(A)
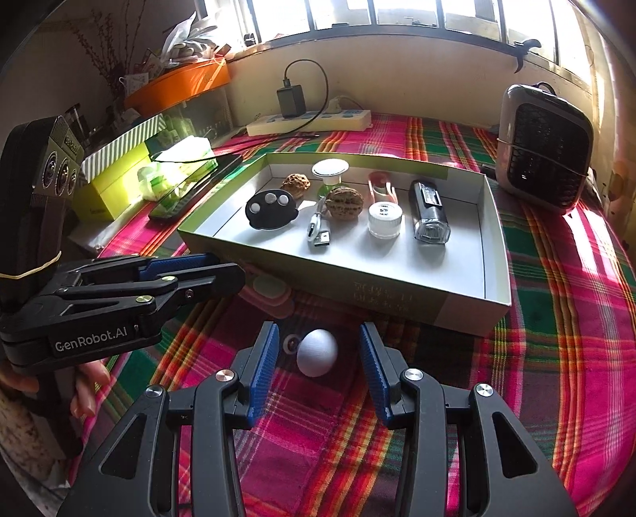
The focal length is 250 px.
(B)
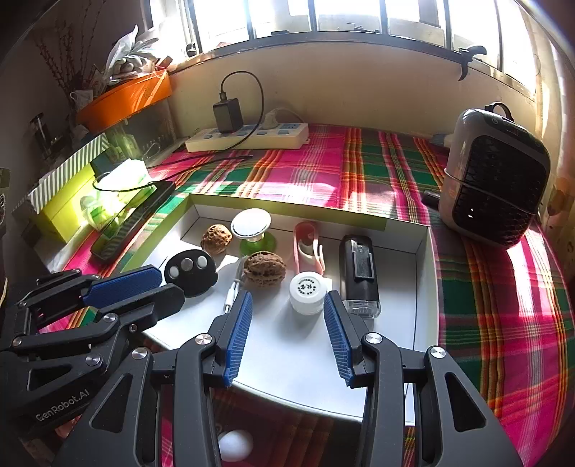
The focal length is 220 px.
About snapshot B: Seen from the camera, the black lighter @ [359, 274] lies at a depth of 147 mm.
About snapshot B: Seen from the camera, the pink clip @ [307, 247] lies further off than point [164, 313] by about 71 mm.
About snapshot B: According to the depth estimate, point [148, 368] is 57 mm from the camera.
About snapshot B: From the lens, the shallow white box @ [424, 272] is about 142 mm away.
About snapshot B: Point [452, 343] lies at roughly 118 mm from the camera.
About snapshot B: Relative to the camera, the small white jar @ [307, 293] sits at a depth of 147 mm.
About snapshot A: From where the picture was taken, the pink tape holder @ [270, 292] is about 143 mm away.
